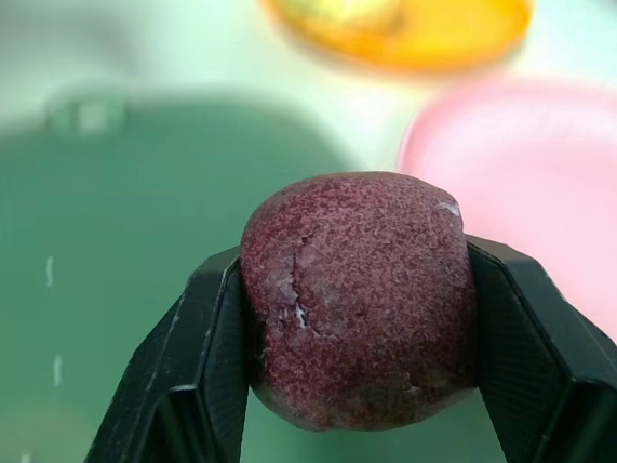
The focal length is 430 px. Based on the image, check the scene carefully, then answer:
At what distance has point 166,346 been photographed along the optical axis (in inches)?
2.52

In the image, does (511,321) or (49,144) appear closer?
(511,321)

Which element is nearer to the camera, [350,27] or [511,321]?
[511,321]

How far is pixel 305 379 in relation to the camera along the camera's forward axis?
0.07m

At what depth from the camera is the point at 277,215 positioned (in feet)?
0.27

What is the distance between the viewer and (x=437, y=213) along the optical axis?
0.08m

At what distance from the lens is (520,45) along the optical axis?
0.31 m

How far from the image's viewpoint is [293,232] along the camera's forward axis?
0.08 metres

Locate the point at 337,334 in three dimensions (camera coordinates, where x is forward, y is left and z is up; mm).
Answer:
(72, -5, -17)

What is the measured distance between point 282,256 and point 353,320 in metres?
0.02

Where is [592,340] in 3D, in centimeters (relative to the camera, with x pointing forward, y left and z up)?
(6.2, -4.1, -1.6)

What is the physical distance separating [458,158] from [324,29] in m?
0.11

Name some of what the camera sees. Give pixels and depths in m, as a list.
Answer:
- maroon-pink ball [359,296]: 0.073 m

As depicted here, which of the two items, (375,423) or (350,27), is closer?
(375,423)

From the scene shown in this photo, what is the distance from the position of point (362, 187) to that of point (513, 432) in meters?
0.05

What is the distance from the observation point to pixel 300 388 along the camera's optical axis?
0.07 meters

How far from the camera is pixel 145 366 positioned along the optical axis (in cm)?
6.3
